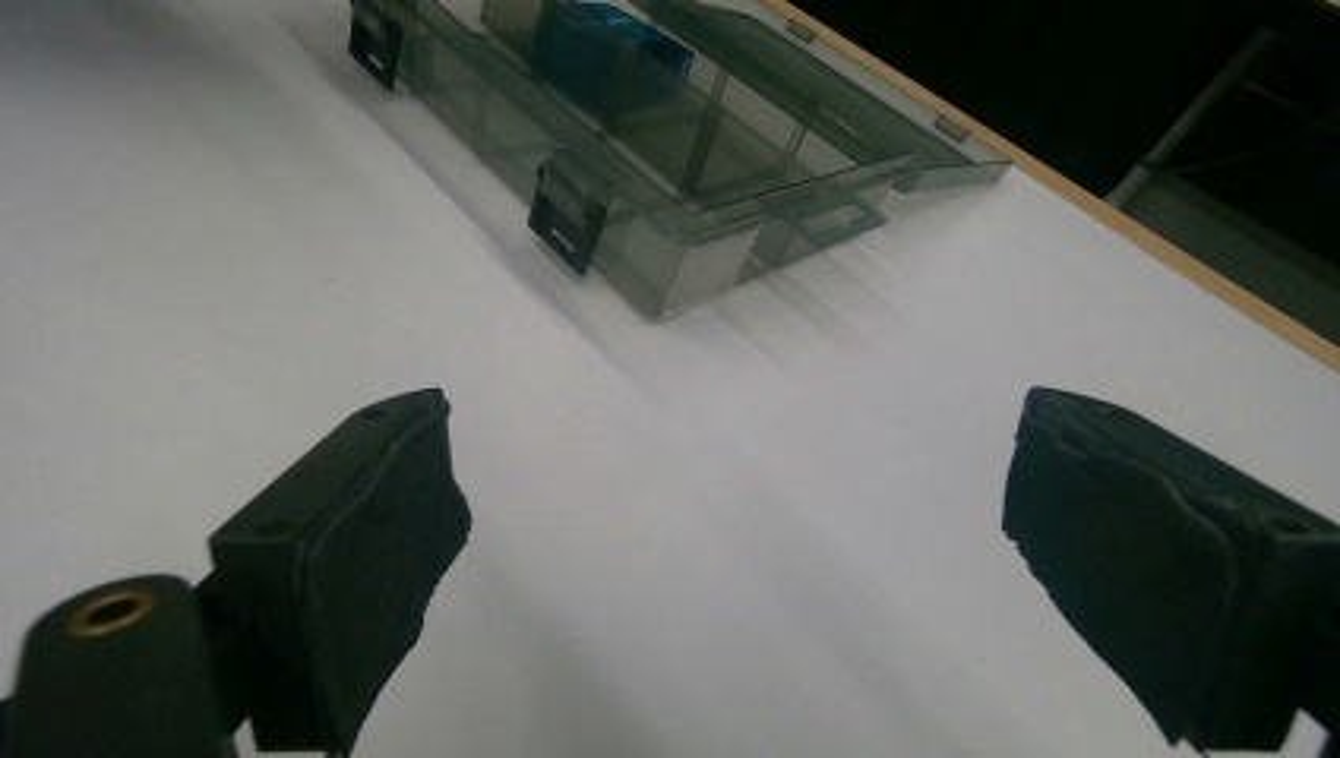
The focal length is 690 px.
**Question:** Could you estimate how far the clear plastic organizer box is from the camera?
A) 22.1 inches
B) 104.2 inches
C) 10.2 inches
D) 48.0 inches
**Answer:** C

